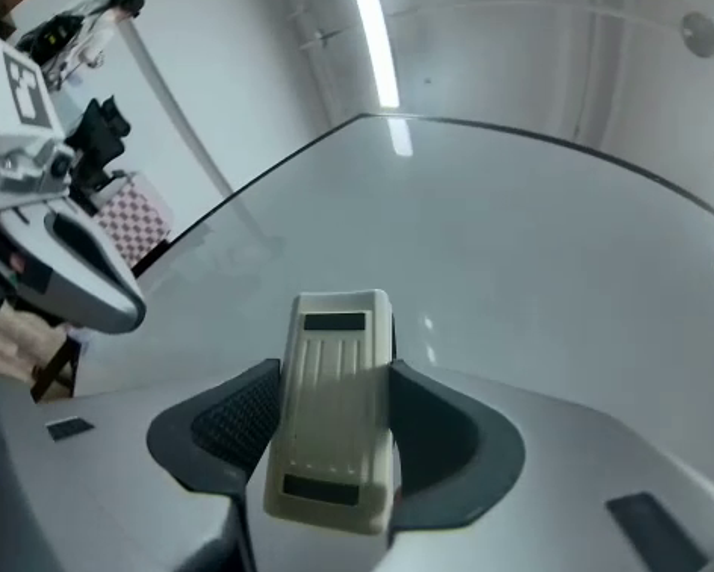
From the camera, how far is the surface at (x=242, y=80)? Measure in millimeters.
That's 1759 millimeters.
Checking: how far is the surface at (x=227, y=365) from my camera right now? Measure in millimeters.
202 millimeters.
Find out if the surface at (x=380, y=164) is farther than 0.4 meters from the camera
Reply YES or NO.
NO
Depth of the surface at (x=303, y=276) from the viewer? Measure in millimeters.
The surface at (x=303, y=276) sits about 241 millimeters away.
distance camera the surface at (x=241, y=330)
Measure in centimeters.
It's 22.2 centimeters away.
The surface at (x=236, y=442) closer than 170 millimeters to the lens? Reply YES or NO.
YES
